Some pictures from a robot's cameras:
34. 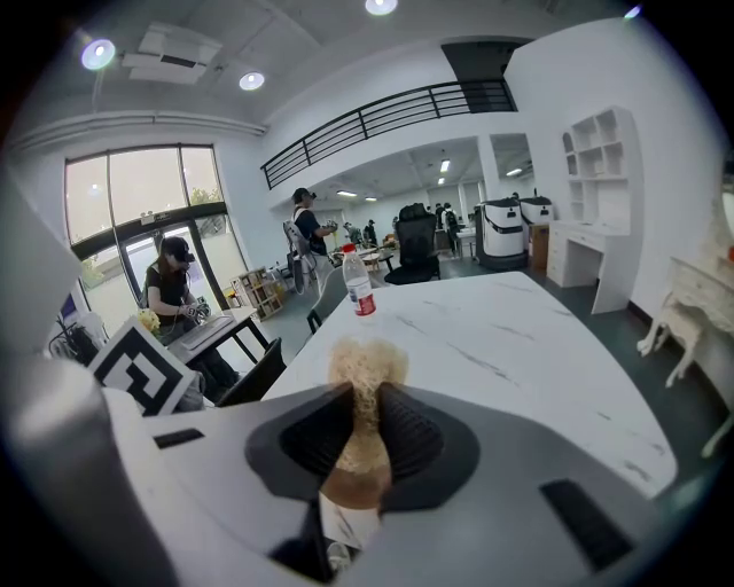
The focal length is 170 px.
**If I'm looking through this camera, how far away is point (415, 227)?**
181 centimetres

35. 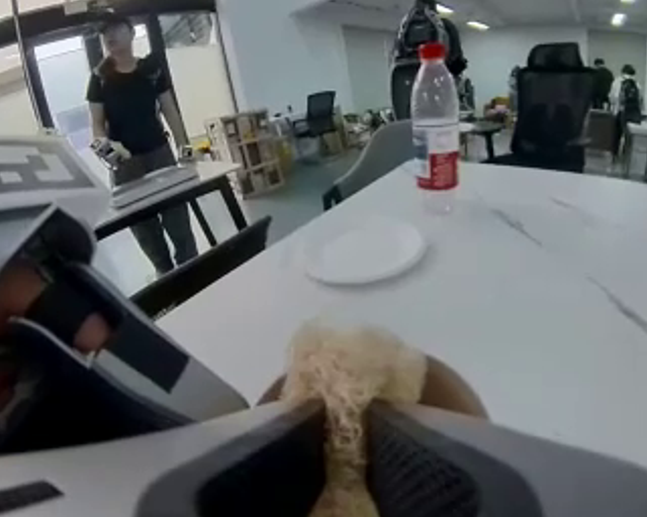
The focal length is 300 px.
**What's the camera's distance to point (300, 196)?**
298 centimetres

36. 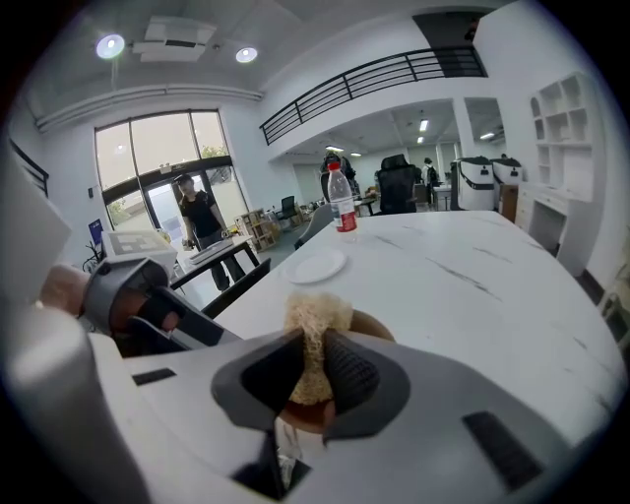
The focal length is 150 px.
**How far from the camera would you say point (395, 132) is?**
359 centimetres

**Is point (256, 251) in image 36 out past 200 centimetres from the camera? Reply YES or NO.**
YES

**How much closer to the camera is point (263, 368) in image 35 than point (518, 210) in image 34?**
159 centimetres

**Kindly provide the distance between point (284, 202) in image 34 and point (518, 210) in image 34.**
488 centimetres

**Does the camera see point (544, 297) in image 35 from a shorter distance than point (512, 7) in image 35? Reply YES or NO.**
YES

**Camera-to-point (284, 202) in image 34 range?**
387 centimetres

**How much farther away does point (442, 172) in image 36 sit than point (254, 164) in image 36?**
91 centimetres

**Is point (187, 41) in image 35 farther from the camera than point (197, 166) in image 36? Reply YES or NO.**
YES

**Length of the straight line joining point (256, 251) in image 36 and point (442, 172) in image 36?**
773 centimetres

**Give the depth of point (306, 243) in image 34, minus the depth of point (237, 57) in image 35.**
-179 centimetres

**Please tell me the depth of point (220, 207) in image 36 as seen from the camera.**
357 centimetres

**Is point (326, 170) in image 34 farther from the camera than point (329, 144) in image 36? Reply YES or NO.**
NO

